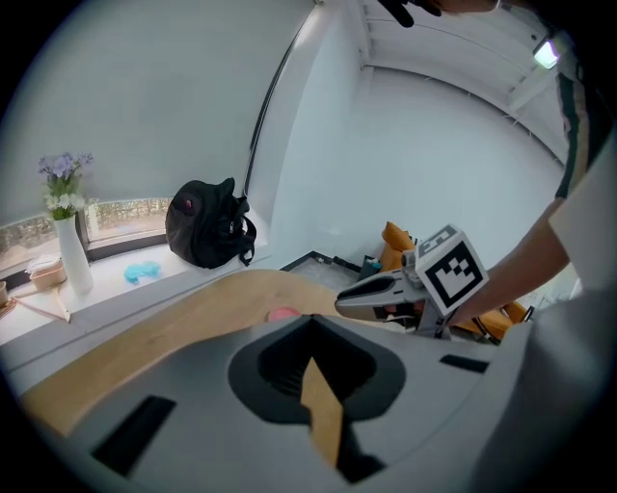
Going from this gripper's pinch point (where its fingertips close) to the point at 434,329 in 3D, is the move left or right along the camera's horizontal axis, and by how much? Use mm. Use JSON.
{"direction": "right", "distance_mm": 136}

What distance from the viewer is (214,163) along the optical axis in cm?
62.0

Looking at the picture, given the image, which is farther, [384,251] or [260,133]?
[384,251]

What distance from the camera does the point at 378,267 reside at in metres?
1.31

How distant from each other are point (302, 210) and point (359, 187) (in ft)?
2.64

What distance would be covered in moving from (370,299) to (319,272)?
4.597ft

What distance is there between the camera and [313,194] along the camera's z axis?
4.084 feet

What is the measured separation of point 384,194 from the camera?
1445mm

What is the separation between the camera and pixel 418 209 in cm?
133.2

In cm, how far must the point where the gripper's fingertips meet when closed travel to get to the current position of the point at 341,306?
11.1

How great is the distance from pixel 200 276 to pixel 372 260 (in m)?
1.46

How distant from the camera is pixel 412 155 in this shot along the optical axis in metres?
1.23

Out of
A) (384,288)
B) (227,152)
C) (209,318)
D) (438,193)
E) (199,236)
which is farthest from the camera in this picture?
(438,193)

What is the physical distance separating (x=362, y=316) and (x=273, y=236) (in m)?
0.83

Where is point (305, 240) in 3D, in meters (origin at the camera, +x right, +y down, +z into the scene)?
(-0.044, -0.055, 1.484)

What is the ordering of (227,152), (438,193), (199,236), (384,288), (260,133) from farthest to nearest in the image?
(438,193) → (260,133) → (227,152) → (199,236) → (384,288)

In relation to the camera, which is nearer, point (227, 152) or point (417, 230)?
point (227, 152)

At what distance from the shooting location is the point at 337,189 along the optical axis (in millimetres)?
1622

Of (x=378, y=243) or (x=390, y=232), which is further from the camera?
(x=378, y=243)

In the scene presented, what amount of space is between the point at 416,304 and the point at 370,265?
132.2 cm

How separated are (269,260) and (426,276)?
0.98 metres

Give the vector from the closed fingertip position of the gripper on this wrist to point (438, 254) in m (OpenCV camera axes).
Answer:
(0.119, -0.044, 0.006)

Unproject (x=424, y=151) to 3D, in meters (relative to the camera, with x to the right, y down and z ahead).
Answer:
(1.243, -1.017, 1.160)

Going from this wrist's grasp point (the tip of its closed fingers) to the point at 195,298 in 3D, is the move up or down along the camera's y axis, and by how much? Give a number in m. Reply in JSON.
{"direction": "down", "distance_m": 0.081}

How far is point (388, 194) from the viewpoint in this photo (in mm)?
1427

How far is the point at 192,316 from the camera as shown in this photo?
0.827 feet

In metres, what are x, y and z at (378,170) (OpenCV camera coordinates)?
(0.757, -0.823, 1.408)
